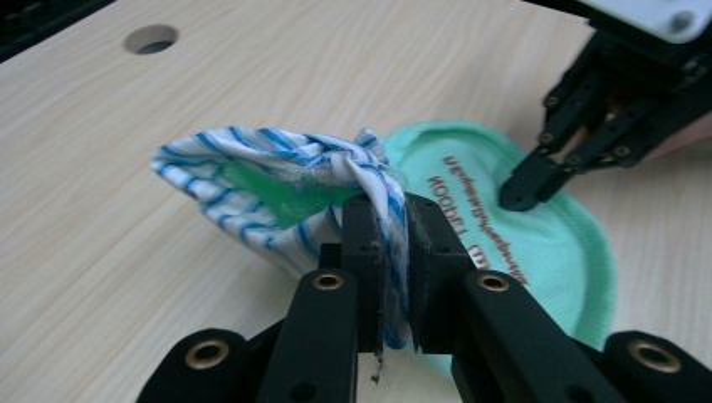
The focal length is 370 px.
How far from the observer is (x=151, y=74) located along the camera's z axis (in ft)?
1.03

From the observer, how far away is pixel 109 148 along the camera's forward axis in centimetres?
26.6

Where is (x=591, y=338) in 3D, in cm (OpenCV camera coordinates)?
(12.5, 7.3, 19.2)

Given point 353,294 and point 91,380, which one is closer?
point 353,294

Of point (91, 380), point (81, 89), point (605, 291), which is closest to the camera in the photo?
point (91, 380)

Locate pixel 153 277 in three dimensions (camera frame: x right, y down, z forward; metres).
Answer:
(-0.118, 0.044, 0.211)

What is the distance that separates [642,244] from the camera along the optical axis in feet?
0.75

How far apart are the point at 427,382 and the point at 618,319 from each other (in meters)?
0.12

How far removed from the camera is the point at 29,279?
0.21 metres

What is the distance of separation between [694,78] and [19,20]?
2156 mm

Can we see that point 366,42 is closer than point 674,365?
No

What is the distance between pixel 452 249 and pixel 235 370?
0.154ft

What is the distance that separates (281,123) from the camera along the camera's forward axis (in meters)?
0.28

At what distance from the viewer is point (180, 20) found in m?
0.36

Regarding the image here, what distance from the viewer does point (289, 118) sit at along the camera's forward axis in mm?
285

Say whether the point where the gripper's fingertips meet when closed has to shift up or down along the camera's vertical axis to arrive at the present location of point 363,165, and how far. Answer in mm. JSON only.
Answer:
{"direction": "up", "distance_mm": 18}

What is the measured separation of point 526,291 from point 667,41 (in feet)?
0.46

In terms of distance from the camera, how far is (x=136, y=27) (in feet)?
1.16

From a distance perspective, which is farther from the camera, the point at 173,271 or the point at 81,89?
the point at 81,89

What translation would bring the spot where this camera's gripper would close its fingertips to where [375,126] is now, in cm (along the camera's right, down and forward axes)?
(0.5, -6.5, 16.8)

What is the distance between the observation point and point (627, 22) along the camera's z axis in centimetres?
14.9

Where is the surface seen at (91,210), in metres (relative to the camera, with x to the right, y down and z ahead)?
(-0.173, 0.006, 0.236)

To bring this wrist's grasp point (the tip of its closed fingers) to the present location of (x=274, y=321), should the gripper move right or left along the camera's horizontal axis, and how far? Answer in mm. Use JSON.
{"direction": "left", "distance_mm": 54}

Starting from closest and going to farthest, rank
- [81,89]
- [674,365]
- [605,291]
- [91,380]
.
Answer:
[674,365], [91,380], [605,291], [81,89]

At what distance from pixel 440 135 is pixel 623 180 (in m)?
0.13

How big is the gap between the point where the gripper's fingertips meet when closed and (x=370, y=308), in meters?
0.04

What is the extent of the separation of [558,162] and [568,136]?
0.02m
